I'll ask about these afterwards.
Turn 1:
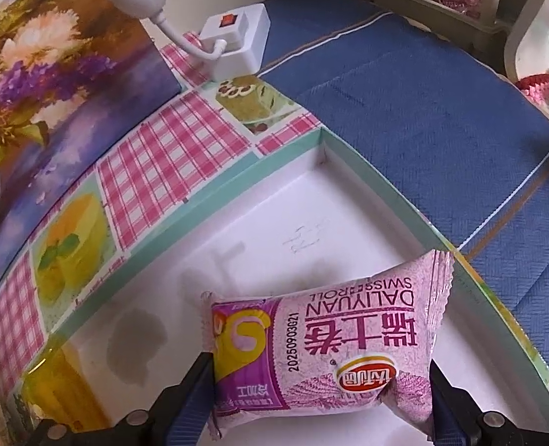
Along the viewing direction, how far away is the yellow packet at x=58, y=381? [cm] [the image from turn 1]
14.2 centimeters
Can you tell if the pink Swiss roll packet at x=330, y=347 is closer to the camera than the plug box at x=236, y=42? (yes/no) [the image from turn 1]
Yes
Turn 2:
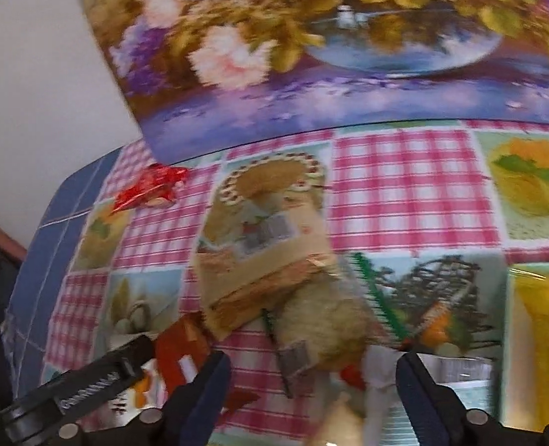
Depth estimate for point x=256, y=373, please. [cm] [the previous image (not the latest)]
8.8 centimeters
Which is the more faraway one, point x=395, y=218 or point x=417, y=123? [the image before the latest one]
Point x=417, y=123
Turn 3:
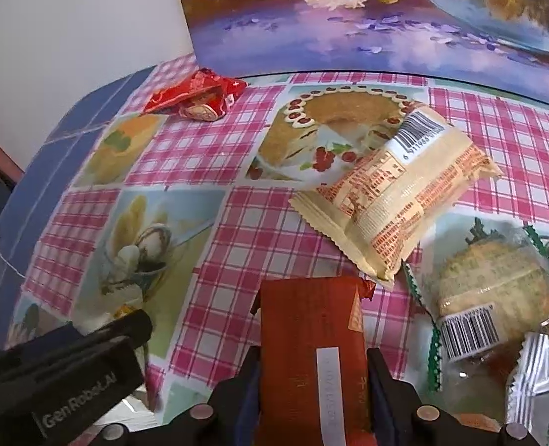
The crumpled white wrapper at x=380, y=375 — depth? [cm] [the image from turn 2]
11.7 centimeters
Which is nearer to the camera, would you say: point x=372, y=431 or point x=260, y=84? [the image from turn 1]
Point x=372, y=431
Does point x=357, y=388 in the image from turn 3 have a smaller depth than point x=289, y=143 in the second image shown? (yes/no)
Yes
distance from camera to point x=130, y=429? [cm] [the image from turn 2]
6.2 centimeters
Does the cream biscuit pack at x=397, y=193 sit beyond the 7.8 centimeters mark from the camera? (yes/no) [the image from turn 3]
Yes
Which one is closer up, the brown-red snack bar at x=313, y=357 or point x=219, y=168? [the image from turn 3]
The brown-red snack bar at x=313, y=357
